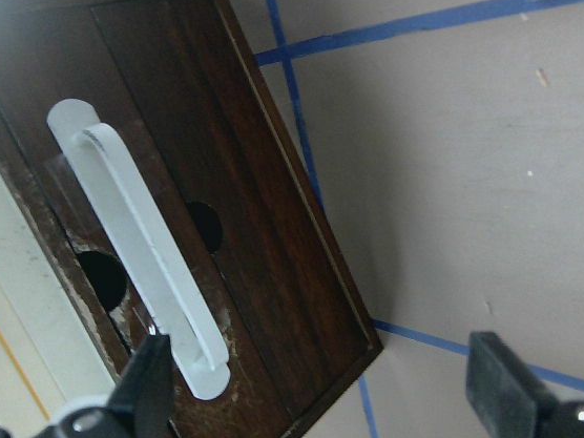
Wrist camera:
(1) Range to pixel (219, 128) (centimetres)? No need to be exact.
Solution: That's 36 centimetres.
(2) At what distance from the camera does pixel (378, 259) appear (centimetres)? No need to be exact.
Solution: It's roughly 40 centimetres from the lens.
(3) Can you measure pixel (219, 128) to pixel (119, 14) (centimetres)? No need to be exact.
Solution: Around 10 centimetres.
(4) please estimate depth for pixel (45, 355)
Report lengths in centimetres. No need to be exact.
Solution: About 27 centimetres from the camera.
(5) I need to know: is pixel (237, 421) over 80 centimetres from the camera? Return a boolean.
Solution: false
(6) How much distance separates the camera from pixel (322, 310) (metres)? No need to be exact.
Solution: 0.40 metres or so.
